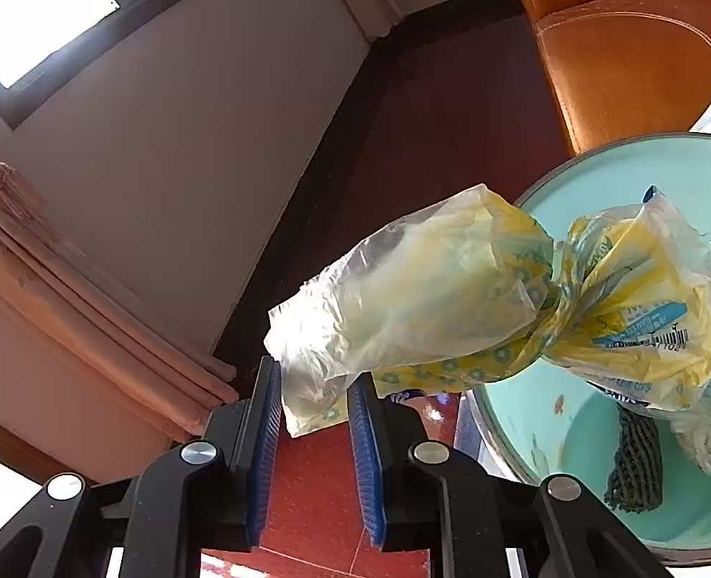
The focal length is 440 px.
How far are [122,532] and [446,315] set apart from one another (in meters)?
0.083

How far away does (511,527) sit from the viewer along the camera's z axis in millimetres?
68

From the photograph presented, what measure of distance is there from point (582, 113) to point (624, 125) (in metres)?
0.083

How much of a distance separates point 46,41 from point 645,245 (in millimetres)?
1244

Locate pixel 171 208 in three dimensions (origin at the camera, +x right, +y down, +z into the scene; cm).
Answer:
(-46.5, -20.2, 103.6)

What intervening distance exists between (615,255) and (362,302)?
7.0cm

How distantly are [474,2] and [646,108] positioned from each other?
2010 millimetres

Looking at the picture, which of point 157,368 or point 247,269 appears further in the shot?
point 247,269

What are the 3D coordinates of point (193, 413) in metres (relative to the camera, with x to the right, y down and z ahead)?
(-0.334, 0.266, 0.855)

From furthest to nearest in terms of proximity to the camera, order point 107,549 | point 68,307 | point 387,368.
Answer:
1. point 68,307
2. point 387,368
3. point 107,549

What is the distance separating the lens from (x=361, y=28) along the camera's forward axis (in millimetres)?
2111

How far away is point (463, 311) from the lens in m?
0.102

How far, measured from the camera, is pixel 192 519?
63 mm

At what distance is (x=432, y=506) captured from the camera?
7.1 cm

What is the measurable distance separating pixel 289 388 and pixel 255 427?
24mm

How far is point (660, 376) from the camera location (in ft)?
0.329

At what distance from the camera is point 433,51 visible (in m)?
2.034

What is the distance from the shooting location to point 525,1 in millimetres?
871

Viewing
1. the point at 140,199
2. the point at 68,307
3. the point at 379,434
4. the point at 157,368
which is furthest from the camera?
the point at 140,199

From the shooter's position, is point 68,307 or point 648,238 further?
point 68,307

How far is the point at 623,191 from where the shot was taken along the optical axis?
22.7cm

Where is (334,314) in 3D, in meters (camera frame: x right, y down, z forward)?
(-0.005, 0.006, 0.105)

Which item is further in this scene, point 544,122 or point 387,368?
point 544,122
